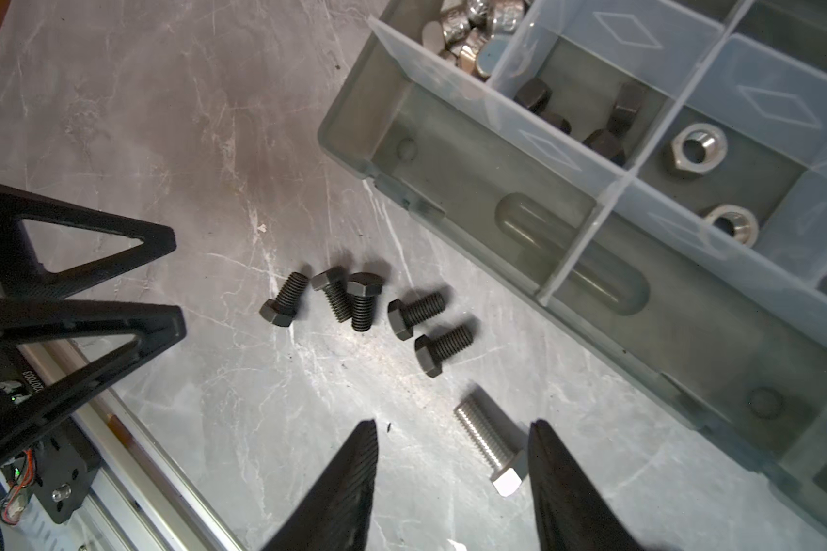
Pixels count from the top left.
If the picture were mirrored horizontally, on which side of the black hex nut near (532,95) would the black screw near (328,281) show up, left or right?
right
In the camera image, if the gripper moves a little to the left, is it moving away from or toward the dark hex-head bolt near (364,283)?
toward
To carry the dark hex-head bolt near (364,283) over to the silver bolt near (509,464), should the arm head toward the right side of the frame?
yes
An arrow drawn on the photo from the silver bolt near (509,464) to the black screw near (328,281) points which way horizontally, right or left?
left
